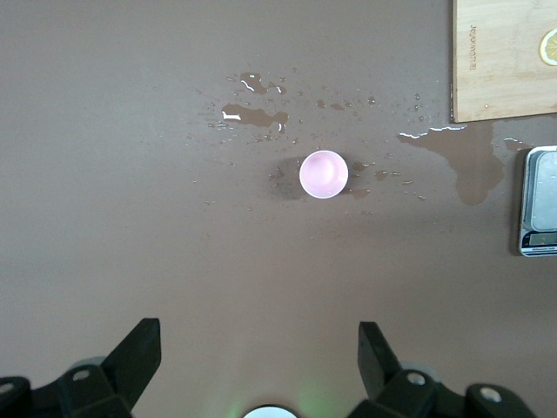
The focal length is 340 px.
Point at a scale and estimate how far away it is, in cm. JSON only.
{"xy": [538, 218], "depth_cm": 59.7}
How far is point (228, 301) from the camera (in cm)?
67.2
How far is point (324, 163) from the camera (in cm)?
58.1
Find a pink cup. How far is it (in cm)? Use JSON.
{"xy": [324, 171], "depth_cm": 58.9}
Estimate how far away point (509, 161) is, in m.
0.613
